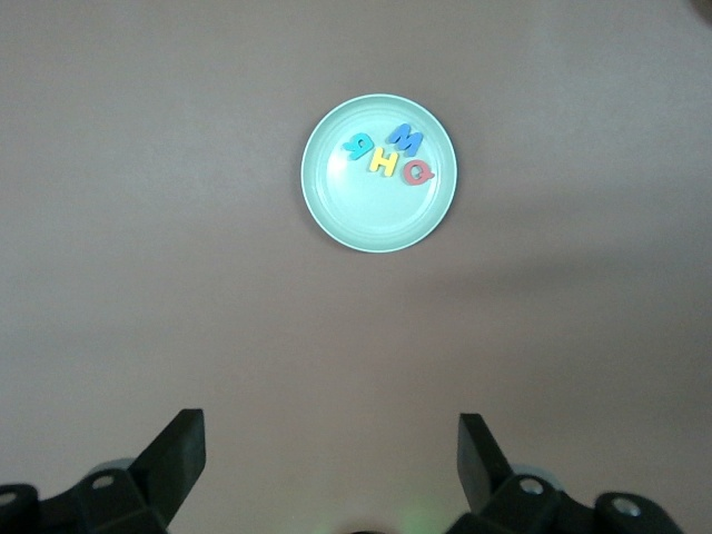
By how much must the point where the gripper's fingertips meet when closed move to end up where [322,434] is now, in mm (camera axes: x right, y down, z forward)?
(-47, 186, 494)

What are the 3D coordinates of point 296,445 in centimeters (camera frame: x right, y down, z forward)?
(-9.7, 26.8, 66.2)

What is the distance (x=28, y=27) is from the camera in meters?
0.55

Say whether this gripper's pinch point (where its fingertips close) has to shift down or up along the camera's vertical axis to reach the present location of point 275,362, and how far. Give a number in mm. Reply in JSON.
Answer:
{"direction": "down", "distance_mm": 71}

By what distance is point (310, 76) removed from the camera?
1.818 feet

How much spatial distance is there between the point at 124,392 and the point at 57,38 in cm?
49.3

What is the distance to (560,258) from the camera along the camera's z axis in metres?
0.60

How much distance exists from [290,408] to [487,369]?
0.982 ft

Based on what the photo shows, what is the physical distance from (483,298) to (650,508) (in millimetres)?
528

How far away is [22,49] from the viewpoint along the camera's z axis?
0.55 m

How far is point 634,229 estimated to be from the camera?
58.8 centimetres

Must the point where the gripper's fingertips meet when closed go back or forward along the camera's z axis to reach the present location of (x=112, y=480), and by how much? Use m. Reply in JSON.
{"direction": "back", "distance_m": 0.055}

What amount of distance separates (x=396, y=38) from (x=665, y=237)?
453mm

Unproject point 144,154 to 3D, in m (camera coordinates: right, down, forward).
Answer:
(-0.290, -0.159, 0.577)

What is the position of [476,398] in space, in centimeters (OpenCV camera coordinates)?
(17.5, 19.0, 64.2)

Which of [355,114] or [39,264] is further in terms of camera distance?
[39,264]

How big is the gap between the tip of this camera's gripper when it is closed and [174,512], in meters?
0.06

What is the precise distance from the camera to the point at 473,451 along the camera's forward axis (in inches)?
5.06

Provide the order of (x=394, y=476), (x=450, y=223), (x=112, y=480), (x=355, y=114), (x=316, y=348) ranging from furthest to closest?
(x=394, y=476)
(x=316, y=348)
(x=450, y=223)
(x=355, y=114)
(x=112, y=480)

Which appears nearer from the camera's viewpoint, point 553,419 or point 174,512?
point 174,512

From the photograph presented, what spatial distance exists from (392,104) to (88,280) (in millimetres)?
491

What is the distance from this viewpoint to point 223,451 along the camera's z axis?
0.67 metres

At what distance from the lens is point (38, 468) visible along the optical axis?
67.7 centimetres

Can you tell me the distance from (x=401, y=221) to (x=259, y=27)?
0.31 m

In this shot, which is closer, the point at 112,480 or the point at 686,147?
the point at 112,480

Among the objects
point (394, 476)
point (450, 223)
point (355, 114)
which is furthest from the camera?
point (394, 476)

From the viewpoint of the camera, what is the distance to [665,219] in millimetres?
584
